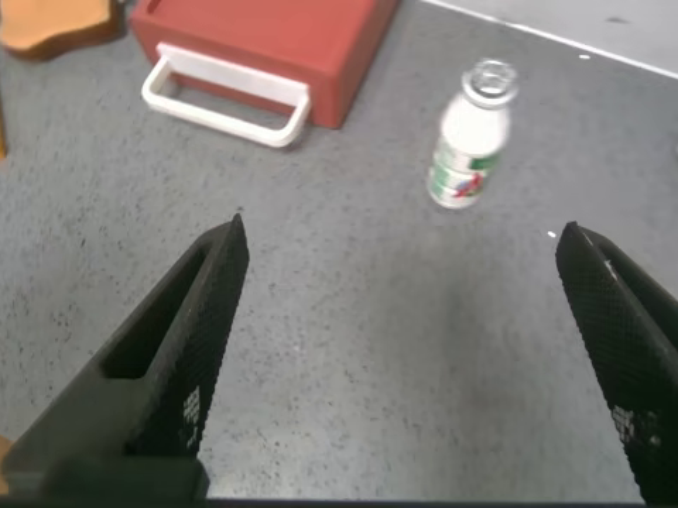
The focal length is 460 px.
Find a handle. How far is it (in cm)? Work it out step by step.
Location: (187, 62)
Opposite edges: (150, 75), (305, 119)
Span in the image = √((305 - 150)² + (119 - 75)²) = 161 px
Actual span ≈ 15.2 cm
Distance from the camera = focal length · actual span / span in the image = 460 · 15.2 / 161 = 43.4 cm
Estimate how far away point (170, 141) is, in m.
0.44
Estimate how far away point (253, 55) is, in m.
0.39
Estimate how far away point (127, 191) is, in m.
0.42
